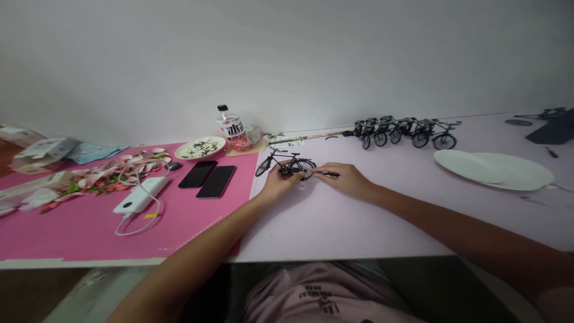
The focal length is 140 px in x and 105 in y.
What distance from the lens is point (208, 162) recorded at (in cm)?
53.7

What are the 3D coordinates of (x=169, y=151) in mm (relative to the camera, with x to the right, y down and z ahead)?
(-569, -71, 688)

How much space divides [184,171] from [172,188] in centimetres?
11.6

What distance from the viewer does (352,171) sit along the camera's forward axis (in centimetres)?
31.0

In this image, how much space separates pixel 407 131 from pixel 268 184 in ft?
1.914

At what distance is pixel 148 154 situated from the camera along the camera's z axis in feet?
2.254

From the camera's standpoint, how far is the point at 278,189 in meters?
0.311

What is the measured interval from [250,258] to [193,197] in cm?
27.8

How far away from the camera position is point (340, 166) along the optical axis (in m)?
0.326

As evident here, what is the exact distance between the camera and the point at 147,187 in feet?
1.409

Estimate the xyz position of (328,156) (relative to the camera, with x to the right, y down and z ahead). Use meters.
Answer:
(0.149, -0.026, 0.502)

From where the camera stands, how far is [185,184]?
46.1 centimetres

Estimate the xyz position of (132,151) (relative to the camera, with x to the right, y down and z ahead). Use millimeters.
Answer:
(-800, -71, 731)

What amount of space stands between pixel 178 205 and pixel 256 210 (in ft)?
0.876

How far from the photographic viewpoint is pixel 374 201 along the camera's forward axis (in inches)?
11.80

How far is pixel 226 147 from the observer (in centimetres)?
64.3
